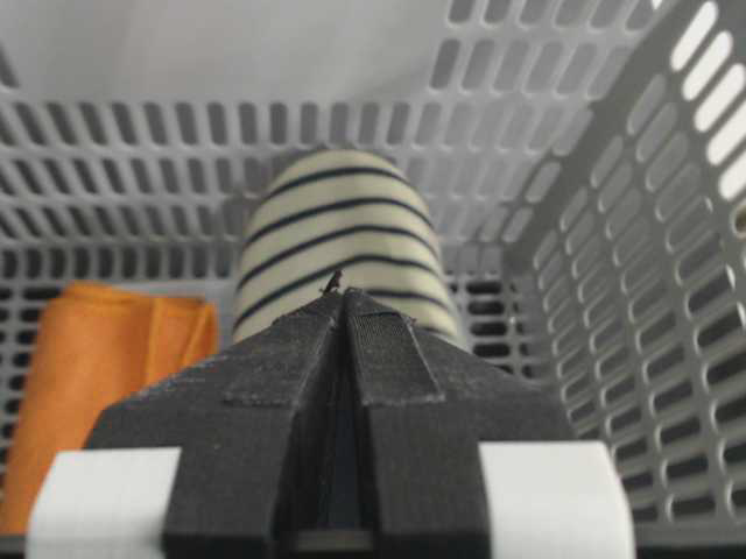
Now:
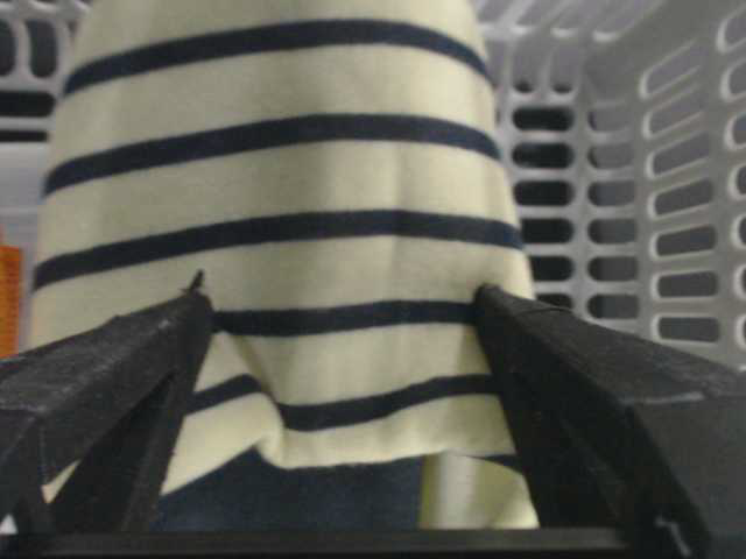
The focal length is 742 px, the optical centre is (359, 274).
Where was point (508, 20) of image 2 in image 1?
[454, 232]
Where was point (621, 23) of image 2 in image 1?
[518, 231]
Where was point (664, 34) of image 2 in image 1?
[538, 231]
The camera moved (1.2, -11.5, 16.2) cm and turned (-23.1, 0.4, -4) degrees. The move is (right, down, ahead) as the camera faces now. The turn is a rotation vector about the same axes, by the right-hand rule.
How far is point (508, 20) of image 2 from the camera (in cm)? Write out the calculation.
In image 1: (454, 232)
Lens distortion: small
With the camera's turn undone = (454, 232) rotated by (23.1, -0.4, 4) degrees = (473, -85)
Shift in y = -85 - 20 = -105 px
Pixels from centre = -85 - 274 = -359 px
Depth = (focal length * move down - pixels from centre * move ahead) / shift = (742 * (-11.5) - (-359) * 16.2) / (-105) = (-8533 - (-5815.8)) / (-105) = -2717.2 / (-105) = 25.9 cm
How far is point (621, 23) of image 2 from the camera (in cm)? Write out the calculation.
In image 1: (518, 231)
Lens distortion: small
With the camera's turn undone = (518, 231) rotated by (23.1, -0.4, 4) degrees = (544, -81)
Shift in y = -81 - 23 = -104 px
Pixels from centre = -81 - 274 = -355 px
Depth = (focal length * move down - pixels from centre * move ahead) / shift = (742 * (-11.5) - (-355) * 16.2) / (-104) = (-8533 - (-5751)) / (-104) = -2782 / (-104) = 26.8 cm
